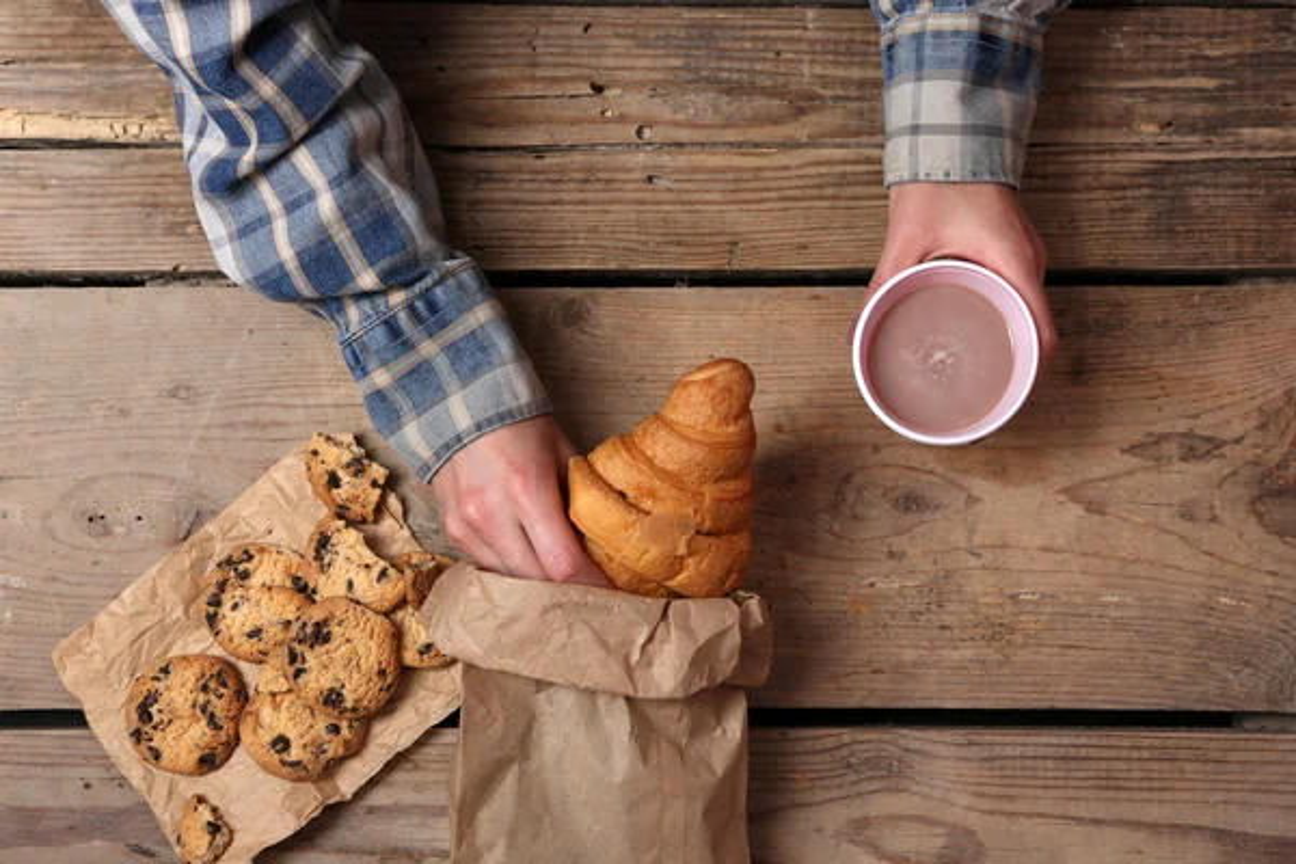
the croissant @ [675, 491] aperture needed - 9 centimetres
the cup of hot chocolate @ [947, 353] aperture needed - 8 centimetres
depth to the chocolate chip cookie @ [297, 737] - 85 centimetres
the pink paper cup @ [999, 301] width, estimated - 9 centimetres
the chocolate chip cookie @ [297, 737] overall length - 6 centimetres
